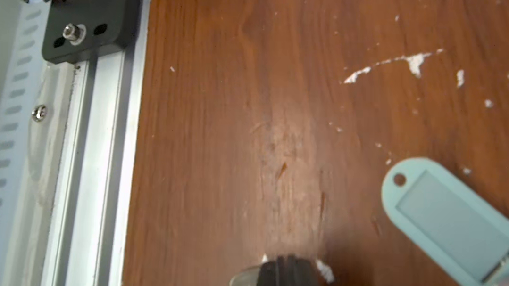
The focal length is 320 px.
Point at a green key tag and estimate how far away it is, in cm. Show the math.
Pixel: (472, 241)
Edge pixels: (438, 264), (488, 204)
Apparent size = sqrt((488 - 438)^2 + (264 - 204)^2) = 78 px
True size ≈ 2.3 cm
Distance from the camera = focal length * true size / apparent size = 320 * 2.3 / 78 = 9.4 cm
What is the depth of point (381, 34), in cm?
12.3
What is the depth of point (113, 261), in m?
0.15
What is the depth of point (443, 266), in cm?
9.6
